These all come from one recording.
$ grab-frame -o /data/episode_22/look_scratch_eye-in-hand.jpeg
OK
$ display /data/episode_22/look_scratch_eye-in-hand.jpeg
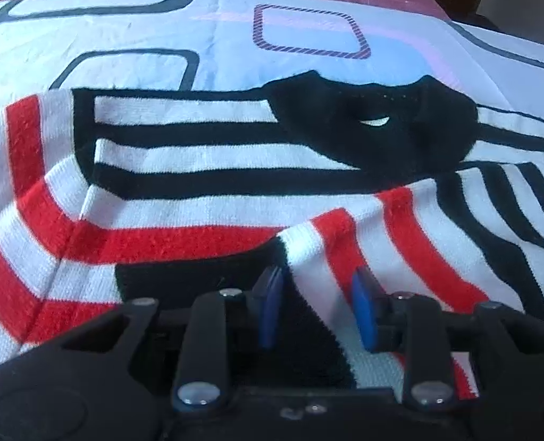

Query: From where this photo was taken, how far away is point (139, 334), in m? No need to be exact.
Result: 0.08 meters.
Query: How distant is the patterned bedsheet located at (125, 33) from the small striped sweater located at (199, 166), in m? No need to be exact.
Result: 0.19 meters.
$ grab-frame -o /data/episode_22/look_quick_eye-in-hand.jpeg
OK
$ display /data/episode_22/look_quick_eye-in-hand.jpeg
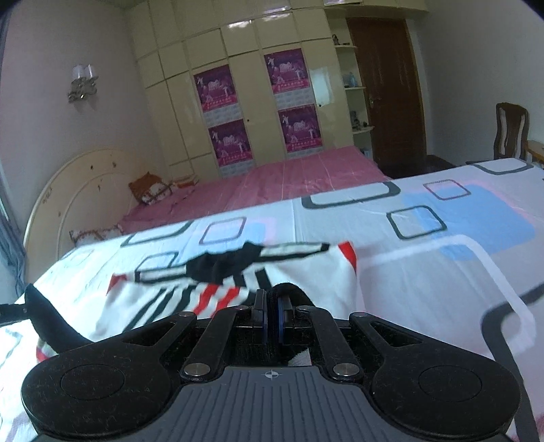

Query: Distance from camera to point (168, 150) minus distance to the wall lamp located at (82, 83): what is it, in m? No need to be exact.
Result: 1.36 meters.
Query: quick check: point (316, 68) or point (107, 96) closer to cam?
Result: Point (107, 96).
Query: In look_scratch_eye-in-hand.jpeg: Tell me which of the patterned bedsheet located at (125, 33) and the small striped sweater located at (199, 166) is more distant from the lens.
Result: The patterned bedsheet.
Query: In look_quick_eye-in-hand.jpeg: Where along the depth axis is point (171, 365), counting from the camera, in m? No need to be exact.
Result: 0.06 meters.
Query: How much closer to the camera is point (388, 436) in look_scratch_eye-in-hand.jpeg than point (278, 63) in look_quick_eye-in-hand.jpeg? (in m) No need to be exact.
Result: 2.07 meters.
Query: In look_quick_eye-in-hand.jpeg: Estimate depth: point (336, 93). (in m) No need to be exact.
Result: 2.27 meters.
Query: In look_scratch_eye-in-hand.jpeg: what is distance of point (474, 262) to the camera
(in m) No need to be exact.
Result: 0.17 meters.
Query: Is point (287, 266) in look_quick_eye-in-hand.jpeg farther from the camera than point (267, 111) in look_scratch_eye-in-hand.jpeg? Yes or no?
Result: Yes.
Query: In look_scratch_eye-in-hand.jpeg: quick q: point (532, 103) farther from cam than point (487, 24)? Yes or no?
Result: No.
